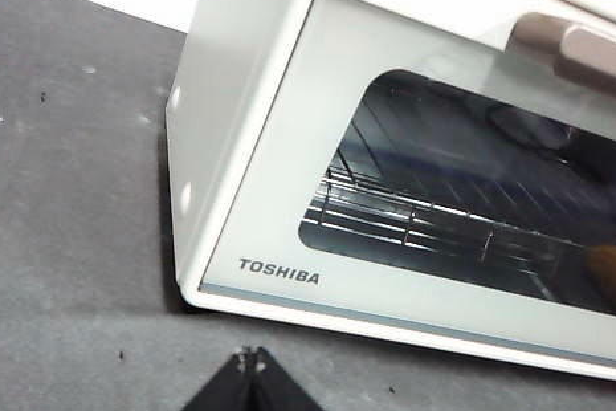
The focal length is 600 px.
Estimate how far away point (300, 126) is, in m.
0.233
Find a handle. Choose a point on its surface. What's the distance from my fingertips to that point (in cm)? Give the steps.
Where the fingertips would meet: at (256, 390), depth ≈ 12.3 cm
Handle: at (580, 53), depth ≈ 20.1 cm
Forward = object depth - fingertip depth = 20.1 - 12.3 = 7.8 cm
Right of the fingertips ≈ 10.8 cm
Down from the fingertips ≈ -9.4 cm
Straight-line distance = √(forward² + right² + down²) = √(7.8² + 10.8² + (-9.4)²) = 16.3 cm
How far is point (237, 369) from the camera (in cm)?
11.7
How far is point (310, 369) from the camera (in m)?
0.313
